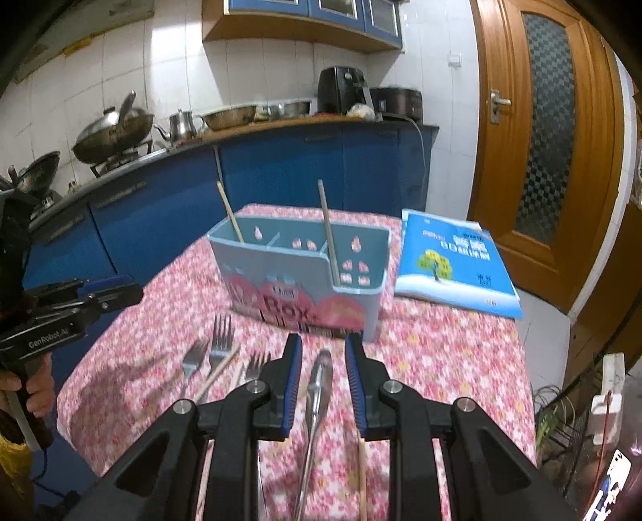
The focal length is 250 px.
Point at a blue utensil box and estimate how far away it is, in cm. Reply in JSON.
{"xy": [277, 275], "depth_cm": 23.3}
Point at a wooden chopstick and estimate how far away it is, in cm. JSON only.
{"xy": [235, 227], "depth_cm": 28.4}
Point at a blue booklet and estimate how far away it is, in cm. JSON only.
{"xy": [451, 263], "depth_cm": 35.2}
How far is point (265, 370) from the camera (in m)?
0.090
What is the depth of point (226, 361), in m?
0.243
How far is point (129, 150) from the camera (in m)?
0.564
